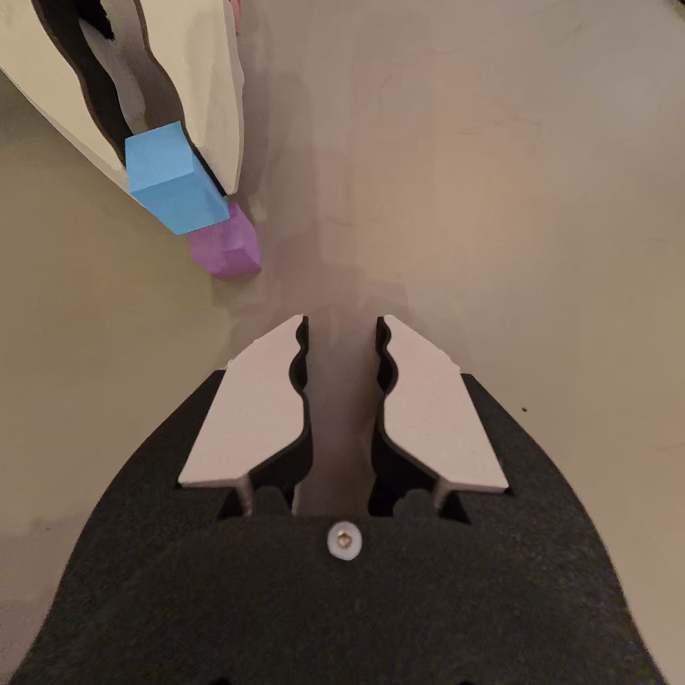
Input: What depth would a depth sensor at the camera report for the surface at (44, 485)?
Output: 0.150 m
Input: Of the two, the surface at (441, 68) and the surface at (529, 293), which one is farther back?
Output: The surface at (441, 68)
Input: Determine whether the surface at (220, 61) is positioned farther from the camera than the surface at (116, 601). Write 1 for yes and 0 for no.
Output: 1
Input: Depth estimate for the surface at (673, 223), please.
Output: 0.140 m
Input: The surface at (669, 494) is how far from the camera?
Output: 0.120 m
Input: Roughly how far is the surface at (220, 61) from the surface at (441, 68) in the actual scene?
Output: 0.143 m
